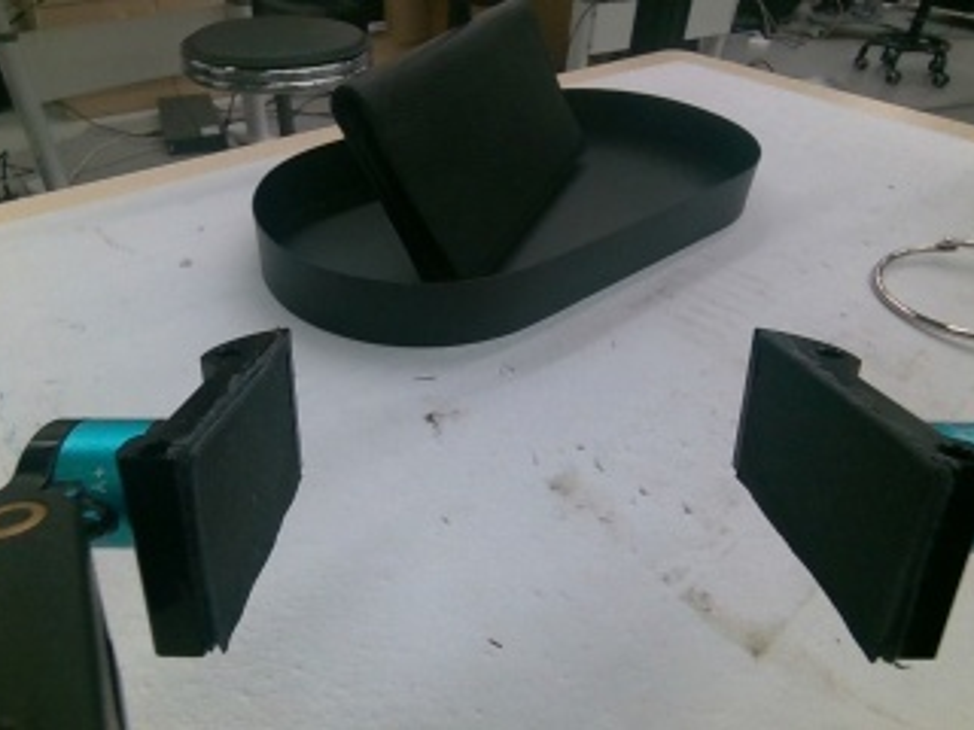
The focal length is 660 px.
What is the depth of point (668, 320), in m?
0.28
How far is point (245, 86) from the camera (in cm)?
101.5
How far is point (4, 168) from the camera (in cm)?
167.3
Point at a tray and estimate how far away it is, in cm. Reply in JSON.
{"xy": [658, 187], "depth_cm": 39.2}
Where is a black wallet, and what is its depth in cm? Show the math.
Pixel: (461, 129)
Endpoints: (424, 46), (522, 239)
Size in pixels = √((522 - 424)² + (239 - 46)²) = 216 px
Physical size ≈ 9.9 cm
Distance from the camera = focal length × physical size / size in pixels = 660 × 9.9 / 216 = 30.2 cm
